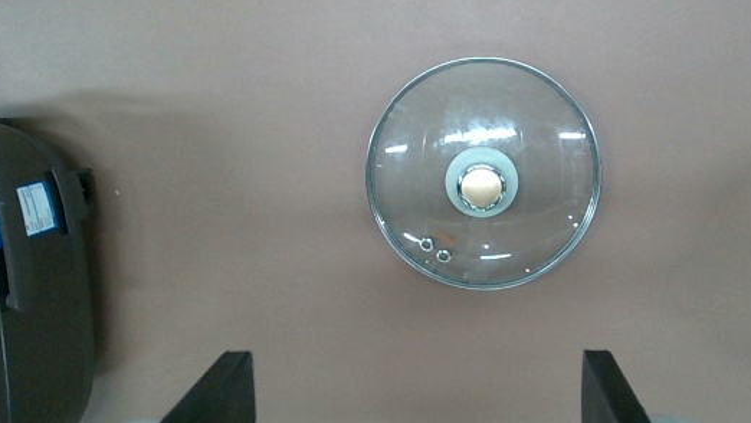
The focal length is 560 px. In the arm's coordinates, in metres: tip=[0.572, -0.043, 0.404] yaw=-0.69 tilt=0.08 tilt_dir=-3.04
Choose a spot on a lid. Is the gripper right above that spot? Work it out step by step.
Lid: pixel (484, 160)
Where the gripper would land: (468, 155)
Error right in the picture: about 0.017 m
Error up in the picture: about -0.004 m
Picture right, in the arm's axes = (cos(yaw), sin(yaw)) = (cos(-0.69), sin(-0.69)) = (0.771, -0.637)
Picture up, in the arm's axes = (-sin(yaw), cos(yaw)) = (0.637, 0.771)
Move = error right * picture right + error up * picture up = 0.017 * (0.771, -0.637) + (-0.004) * (0.637, 0.771) = (0.011, -0.014) m
Target = tip + move = (0.572, -0.043) + (0.011, -0.014) = (0.583, -0.057) m
Distance to move = sqrt(0.011^2 + (-0.014)^2) = 0.018 m
Lined up (within 0.02 m)? 0.018 < 0.02, so yes
